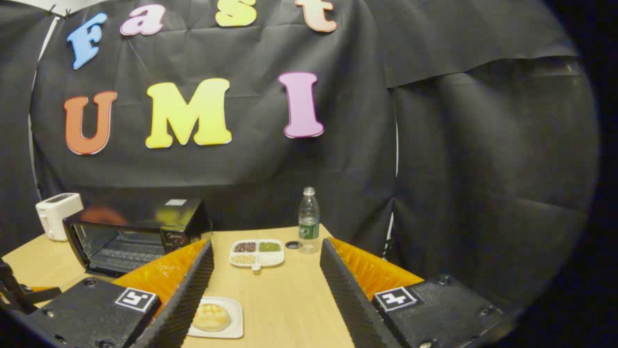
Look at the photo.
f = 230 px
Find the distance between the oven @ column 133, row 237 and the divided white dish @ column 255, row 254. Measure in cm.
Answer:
39.1 cm
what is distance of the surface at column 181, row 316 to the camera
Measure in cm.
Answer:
6.9 cm
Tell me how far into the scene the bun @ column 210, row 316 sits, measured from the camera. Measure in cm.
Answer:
31.4 cm
